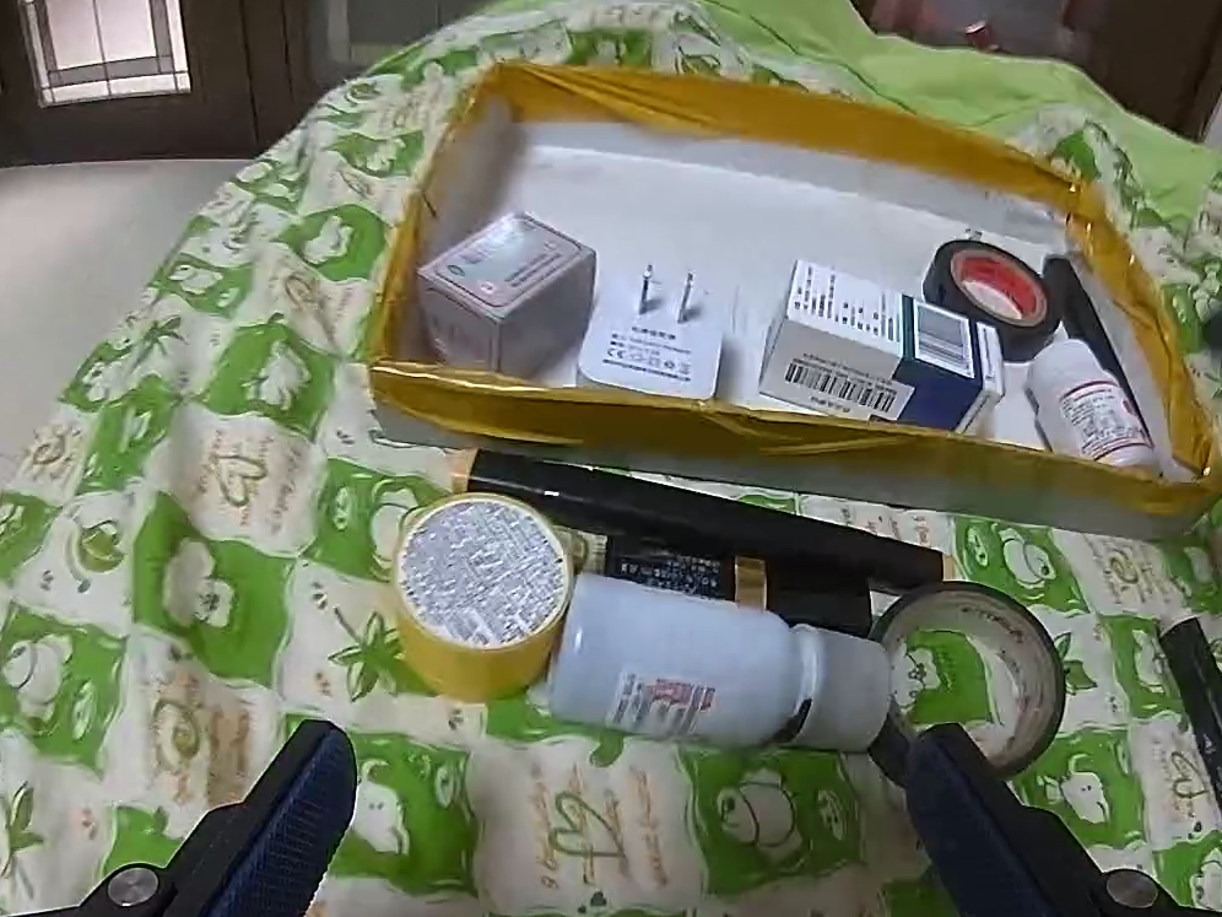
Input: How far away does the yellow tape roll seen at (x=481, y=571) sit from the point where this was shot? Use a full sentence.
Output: The distance between the camera and the yellow tape roll seen at (x=481, y=571) comes out to 6 inches.
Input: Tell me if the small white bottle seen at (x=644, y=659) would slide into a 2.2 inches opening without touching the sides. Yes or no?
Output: yes
